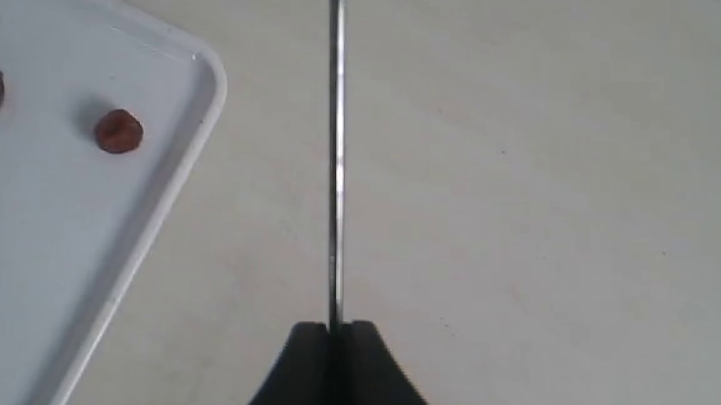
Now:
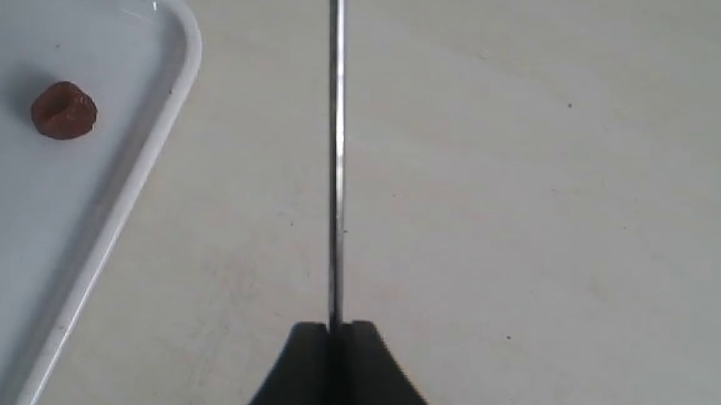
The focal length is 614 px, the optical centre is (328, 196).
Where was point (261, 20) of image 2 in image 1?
[275, 69]
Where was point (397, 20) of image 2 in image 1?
[380, 77]
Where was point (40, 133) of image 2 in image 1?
[99, 147]
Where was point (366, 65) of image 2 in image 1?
[354, 110]
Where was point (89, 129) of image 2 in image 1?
[136, 146]
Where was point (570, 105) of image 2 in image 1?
[507, 152]
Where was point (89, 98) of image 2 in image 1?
[138, 122]
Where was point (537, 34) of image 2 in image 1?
[486, 95]
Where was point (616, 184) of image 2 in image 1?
[537, 214]
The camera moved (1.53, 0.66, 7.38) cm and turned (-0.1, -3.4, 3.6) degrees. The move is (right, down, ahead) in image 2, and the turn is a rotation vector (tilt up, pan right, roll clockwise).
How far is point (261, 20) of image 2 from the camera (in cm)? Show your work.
Same point in image 1: (275, 69)
Lens distortion: small
Without the rotation = (275, 69) rotated by (0.1, 3.4, -3.6) degrees = (304, 71)
Disparity in y = 71 - 20 = 51 px
Pixels from centre = 71 - 196 = -125 px
Depth = (focal length · move down - pixels from centre · move ahead) / disparity = (614 · 0.66 - (-125) · 7.38) / 51 = (405.24 - (-922.5)) / 51 = 1327.74 / 51 = 26.0 cm
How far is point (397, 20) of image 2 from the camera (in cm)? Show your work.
Same point in image 1: (380, 77)
Lens distortion: small
Without the rotation = (380, 77) rotated by (0.1, 3.4, -3.6) degrees = (409, 71)
Disparity in y = 71 - 20 = 51 px
Pixels from centre = 71 - 196 = -125 px
Depth = (focal length · move down - pixels from centre · move ahead) / disparity = (614 · 0.66 - (-125) · 7.38) / 51 = (405.24 - (-922.5)) / 51 = 1327.74 / 51 = 26.0 cm
